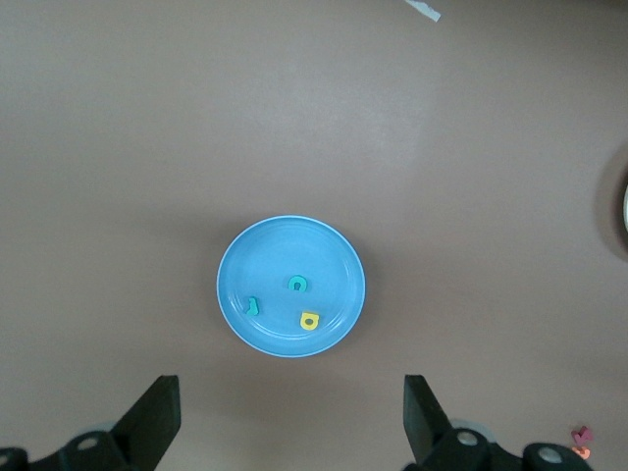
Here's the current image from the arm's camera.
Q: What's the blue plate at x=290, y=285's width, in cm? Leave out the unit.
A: 19.8
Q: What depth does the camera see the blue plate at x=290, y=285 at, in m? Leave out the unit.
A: 0.526
